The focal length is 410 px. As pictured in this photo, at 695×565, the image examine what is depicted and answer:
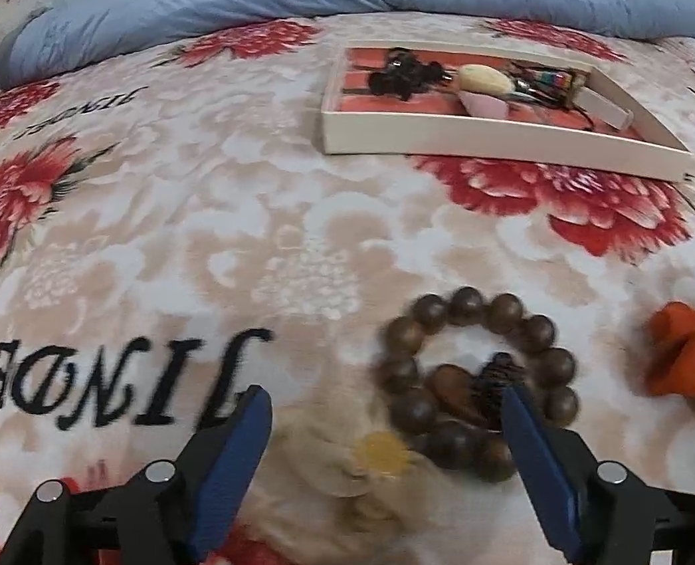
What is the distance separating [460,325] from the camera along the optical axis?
0.640 feet

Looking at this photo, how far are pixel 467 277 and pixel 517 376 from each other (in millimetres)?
81

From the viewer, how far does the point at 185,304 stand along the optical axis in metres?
0.211

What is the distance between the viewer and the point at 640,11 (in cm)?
63.2

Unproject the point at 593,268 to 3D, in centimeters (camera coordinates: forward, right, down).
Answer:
(21.7, 14.8, -0.9)

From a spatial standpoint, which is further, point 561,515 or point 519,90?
point 519,90

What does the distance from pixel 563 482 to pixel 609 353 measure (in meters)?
0.141

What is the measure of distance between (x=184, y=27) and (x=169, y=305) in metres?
0.743

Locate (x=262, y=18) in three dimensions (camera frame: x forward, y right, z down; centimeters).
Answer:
(69.1, -18.3, -52.6)

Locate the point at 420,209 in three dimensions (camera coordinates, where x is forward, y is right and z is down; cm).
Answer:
(25.8, 4.7, -4.7)

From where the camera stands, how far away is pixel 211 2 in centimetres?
65.1

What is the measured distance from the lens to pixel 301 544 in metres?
0.116

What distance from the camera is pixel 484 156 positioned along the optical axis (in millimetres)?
293

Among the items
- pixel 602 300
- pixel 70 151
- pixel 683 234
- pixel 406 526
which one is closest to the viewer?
pixel 406 526

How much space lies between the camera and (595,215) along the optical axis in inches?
9.87

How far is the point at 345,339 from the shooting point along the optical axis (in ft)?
0.638

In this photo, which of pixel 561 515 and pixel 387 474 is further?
pixel 387 474

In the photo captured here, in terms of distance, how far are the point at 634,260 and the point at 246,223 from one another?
0.252 metres

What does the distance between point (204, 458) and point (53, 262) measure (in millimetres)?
249

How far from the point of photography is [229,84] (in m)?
0.436

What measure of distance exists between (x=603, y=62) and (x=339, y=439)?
2.242ft

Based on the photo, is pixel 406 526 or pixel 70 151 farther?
pixel 70 151

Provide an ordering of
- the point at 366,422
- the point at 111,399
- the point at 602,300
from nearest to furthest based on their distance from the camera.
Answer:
the point at 366,422 → the point at 111,399 → the point at 602,300
